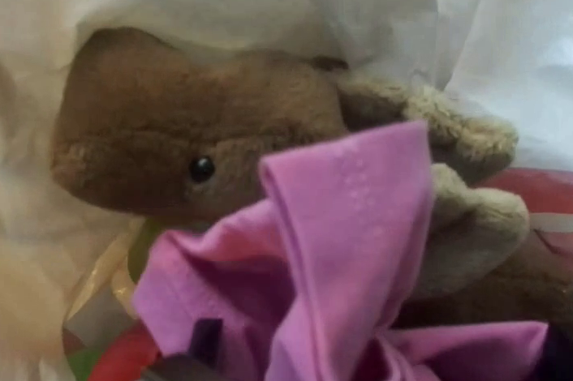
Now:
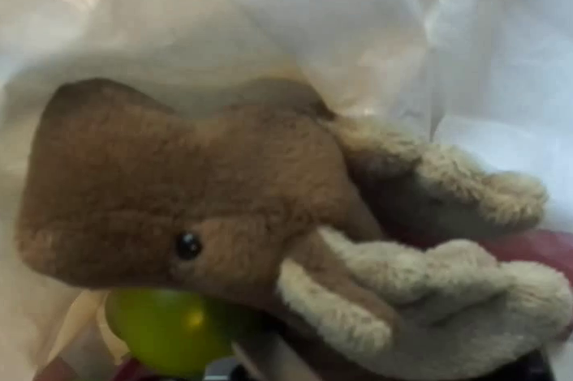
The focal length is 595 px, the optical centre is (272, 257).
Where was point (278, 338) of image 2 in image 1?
moved
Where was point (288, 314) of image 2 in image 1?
moved
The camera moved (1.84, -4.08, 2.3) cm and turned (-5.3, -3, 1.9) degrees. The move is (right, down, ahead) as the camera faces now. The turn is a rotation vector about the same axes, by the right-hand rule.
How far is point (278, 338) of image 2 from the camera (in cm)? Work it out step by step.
Same point in image 1: it moved, so can't triangulate
Depth: about 13.1 cm
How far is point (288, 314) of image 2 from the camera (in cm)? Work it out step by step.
Same point in image 1: it moved, so can't triangulate
Depth: about 11.6 cm
